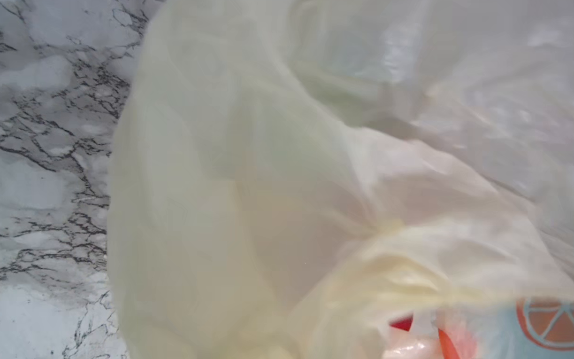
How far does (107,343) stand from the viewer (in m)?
0.187

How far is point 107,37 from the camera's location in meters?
0.213

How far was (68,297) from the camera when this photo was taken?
184mm

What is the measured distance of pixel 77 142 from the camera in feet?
0.650

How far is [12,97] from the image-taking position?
0.191m

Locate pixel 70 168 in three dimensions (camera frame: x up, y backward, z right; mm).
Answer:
(5, -195, -129)

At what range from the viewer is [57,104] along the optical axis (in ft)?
0.649

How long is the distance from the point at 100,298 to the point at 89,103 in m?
0.112

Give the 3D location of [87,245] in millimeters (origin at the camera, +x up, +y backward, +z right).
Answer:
(-38, -191, -120)

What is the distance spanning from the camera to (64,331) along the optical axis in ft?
0.593

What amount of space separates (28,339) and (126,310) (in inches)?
2.01

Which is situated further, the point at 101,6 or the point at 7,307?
the point at 101,6

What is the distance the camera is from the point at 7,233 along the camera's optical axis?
0.179 metres

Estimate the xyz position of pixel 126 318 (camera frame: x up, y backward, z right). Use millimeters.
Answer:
(-80, -188, -97)

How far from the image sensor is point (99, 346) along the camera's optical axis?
185 mm

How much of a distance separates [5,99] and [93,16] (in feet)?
0.228

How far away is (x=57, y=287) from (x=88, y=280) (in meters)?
0.016

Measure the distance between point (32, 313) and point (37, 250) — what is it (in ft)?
0.108

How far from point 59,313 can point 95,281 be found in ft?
0.079
